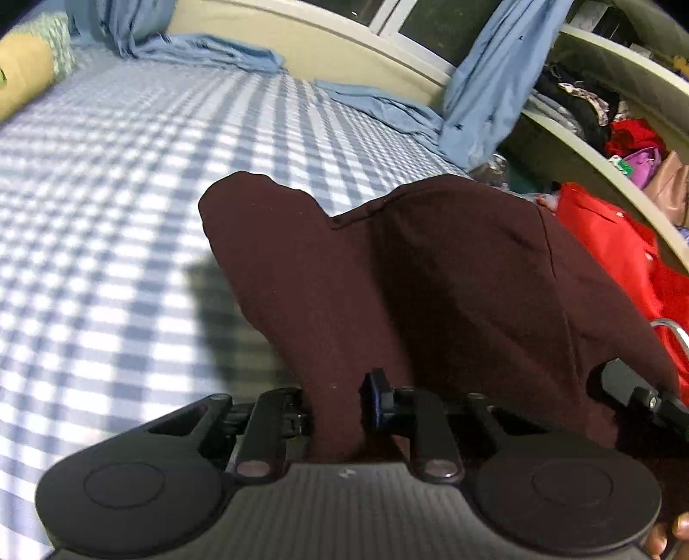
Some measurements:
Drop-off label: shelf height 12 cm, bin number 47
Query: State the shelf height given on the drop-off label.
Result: 12 cm
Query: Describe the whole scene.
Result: A black gripper holds a piece of dark cloth over a bed with a checked sheet. Behind the bed are a window and light blue curtains. On the right, shelves hold a jumble of clothes and other items.
Query: So how far is the point at (386,169) from the blue-checked bedsheet at (108,216)? Roughly is fine.
Result: The vector from the point at (386,169) to the blue-checked bedsheet at (108,216) has a length of 22 inches.
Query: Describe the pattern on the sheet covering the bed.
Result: The sheet has a blue and white checked pattern.
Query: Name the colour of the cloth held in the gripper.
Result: The cloth is dark maroon-brown.
Query: How far does the point at (386,169) lie from the point of view of this shot? Roughly is fine.
Result: By my estimate, the point at (386,169) is 26 inches from the camera.
